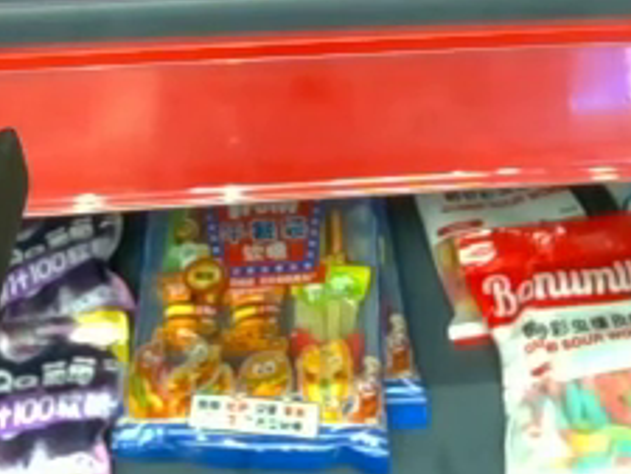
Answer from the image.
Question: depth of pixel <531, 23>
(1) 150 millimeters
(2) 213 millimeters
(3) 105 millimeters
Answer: (2) 213 millimeters

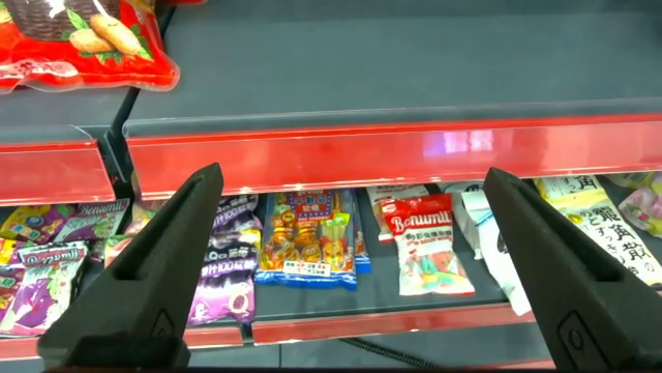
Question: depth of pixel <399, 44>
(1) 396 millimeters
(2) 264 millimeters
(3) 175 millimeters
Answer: (2) 264 millimeters

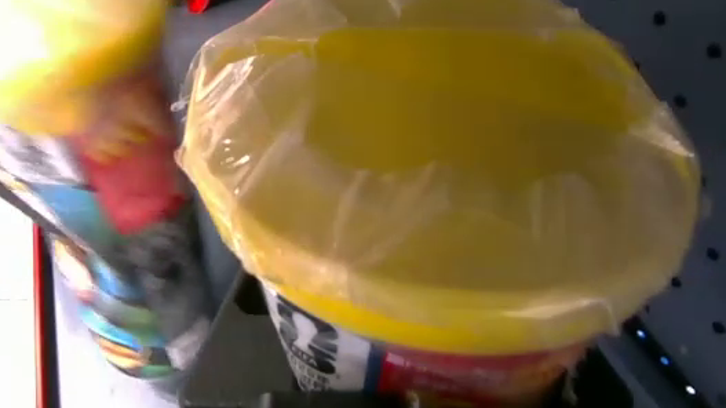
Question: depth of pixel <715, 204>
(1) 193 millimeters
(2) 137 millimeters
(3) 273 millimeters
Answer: (1) 193 millimeters

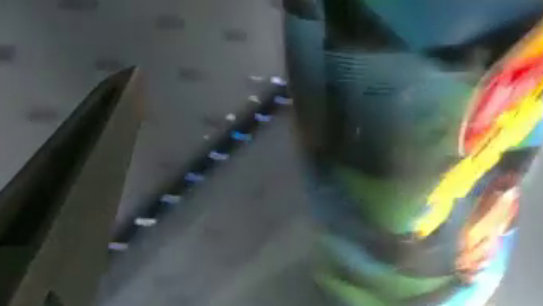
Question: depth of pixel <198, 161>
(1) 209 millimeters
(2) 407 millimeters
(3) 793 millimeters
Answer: (1) 209 millimeters

